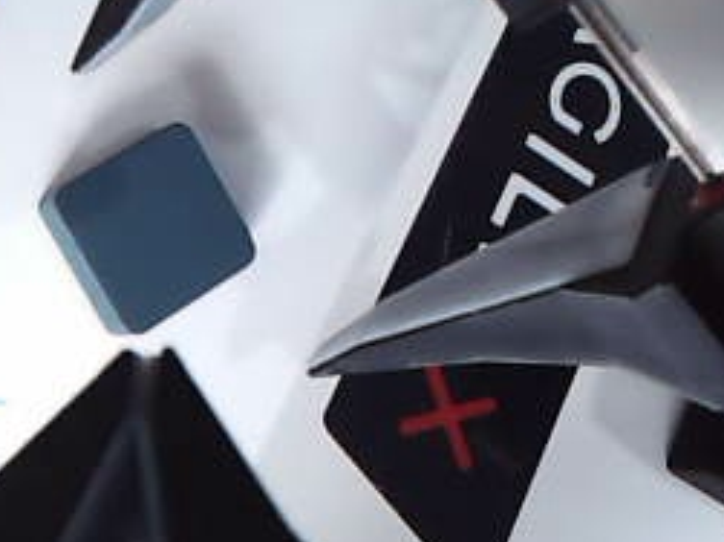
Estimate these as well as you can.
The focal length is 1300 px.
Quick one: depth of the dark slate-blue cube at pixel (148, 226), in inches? 10.9 in.
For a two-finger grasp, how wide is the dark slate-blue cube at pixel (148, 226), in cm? 3.7 cm.
